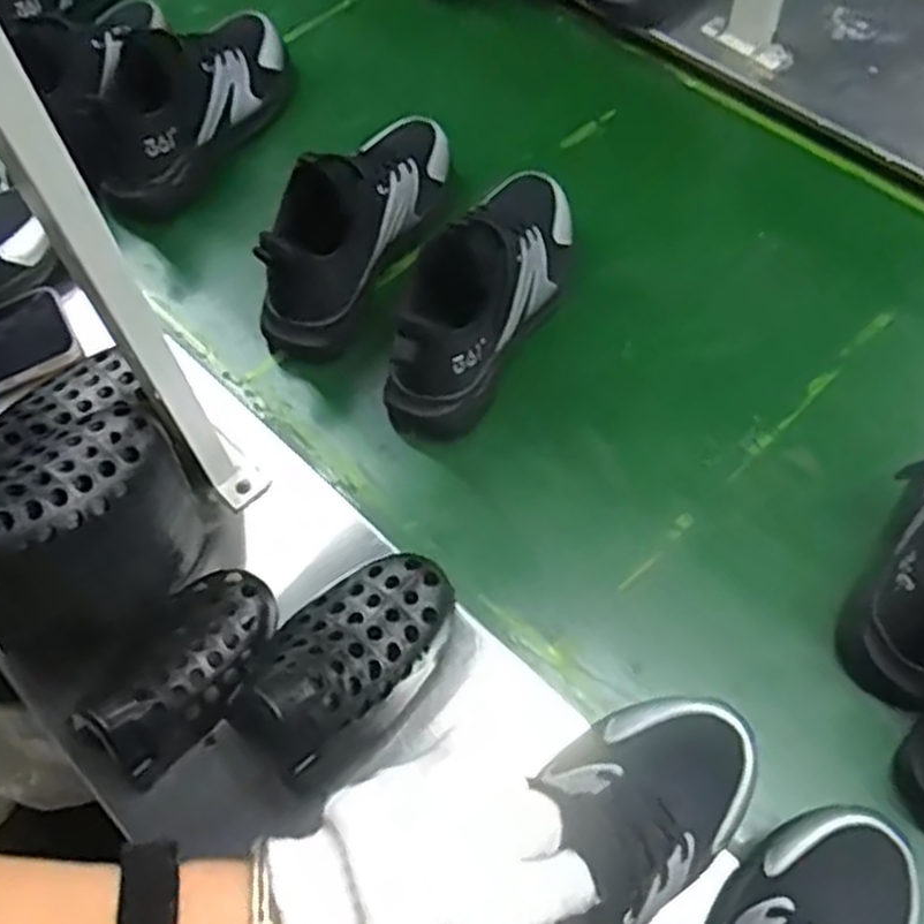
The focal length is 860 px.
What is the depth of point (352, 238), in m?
0.662
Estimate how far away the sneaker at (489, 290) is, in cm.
66.7
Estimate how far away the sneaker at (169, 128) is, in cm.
80.1
